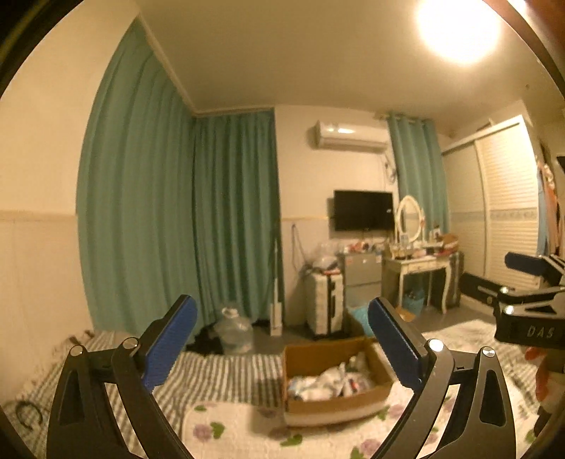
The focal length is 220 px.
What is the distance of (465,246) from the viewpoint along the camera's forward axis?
1925 millimetres

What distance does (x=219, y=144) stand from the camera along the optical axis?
216.3cm

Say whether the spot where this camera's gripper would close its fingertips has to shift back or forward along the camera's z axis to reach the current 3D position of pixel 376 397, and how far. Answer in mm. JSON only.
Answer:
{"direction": "forward", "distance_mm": 170}

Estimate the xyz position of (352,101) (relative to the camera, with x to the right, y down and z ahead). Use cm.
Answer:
(80.5, -152.6, 199.1)

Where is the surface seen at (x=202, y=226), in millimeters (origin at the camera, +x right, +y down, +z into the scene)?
(-793, -117, 2116)

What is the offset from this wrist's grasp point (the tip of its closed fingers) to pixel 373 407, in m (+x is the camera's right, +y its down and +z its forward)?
(0.186, 0.302, 0.176)

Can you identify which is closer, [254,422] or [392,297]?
[254,422]

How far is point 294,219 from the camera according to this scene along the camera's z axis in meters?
2.185

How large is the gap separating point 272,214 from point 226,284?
2.820 feet

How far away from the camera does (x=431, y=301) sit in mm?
2122

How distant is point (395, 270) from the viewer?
193.4 centimetres

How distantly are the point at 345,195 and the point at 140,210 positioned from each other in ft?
6.009

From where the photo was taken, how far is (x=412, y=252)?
1.957 metres

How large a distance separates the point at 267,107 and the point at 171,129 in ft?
3.790

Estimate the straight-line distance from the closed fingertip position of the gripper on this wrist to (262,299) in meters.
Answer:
2.200

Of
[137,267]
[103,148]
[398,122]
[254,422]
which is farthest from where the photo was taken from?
[398,122]

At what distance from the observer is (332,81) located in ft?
5.407

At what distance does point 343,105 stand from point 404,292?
222.5 centimetres

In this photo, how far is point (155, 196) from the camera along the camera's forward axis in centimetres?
131.8

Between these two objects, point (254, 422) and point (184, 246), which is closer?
point (254, 422)

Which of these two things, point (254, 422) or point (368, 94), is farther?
point (368, 94)

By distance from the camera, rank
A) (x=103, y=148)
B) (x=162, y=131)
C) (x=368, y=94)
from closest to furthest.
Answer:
(x=103, y=148), (x=162, y=131), (x=368, y=94)

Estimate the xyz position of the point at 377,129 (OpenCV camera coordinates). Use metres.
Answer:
(1.079, -1.213, 2.040)

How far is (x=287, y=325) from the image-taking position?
7.186 feet

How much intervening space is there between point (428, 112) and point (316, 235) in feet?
7.087

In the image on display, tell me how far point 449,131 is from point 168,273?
12.864ft

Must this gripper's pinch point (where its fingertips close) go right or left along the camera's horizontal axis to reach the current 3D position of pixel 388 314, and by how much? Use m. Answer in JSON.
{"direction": "right", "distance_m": 0.051}
